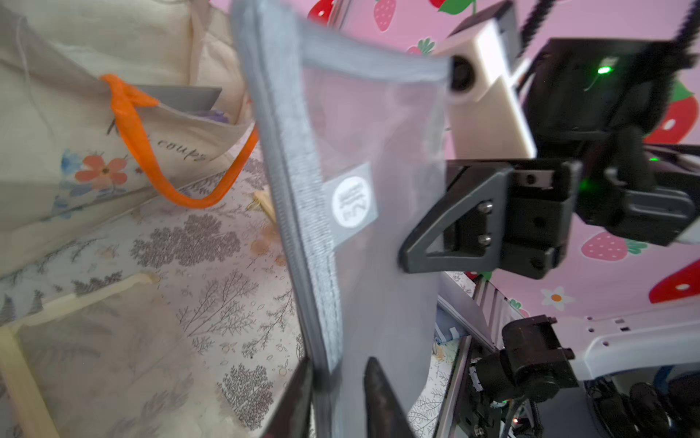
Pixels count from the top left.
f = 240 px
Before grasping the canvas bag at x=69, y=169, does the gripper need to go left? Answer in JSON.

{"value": true}

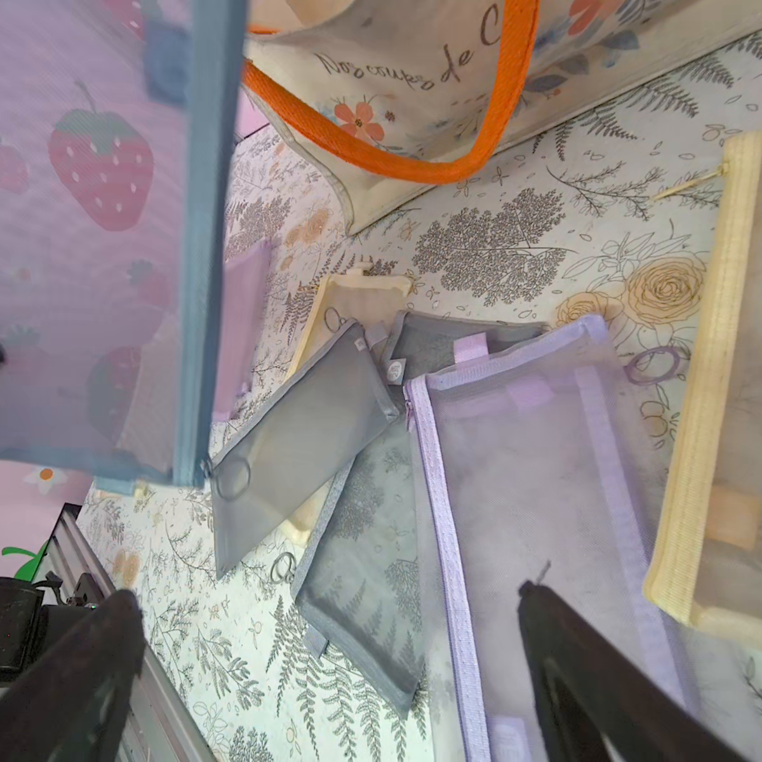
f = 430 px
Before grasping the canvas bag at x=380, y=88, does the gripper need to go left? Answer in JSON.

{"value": false}

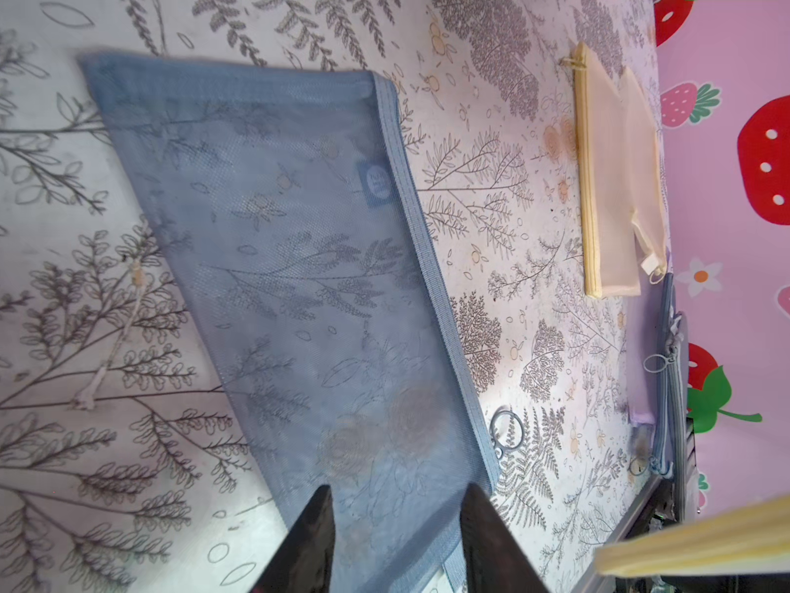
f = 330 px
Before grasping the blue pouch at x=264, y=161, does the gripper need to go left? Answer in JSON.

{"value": true}

